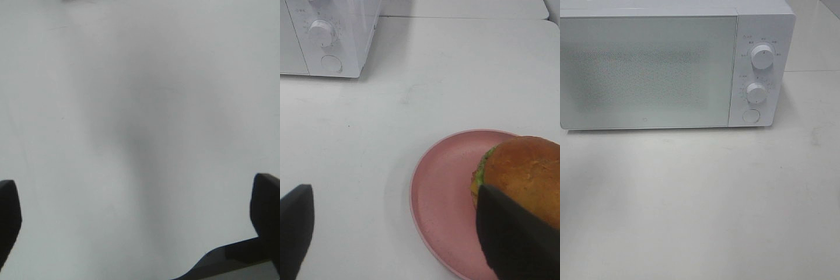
the plate located at column 443, row 193 horizontal offset from tool tip (metres; positive means right) = +0.064
camera-to-plate located at column 443, row 193 distance (metres) = 0.370
side shift to align with the burger located at column 530, row 178 (metres; use signs: + is right) = +0.129
approach-axis distance from the fingertips to the burger located at column 530, row 178 (metres) = 0.137
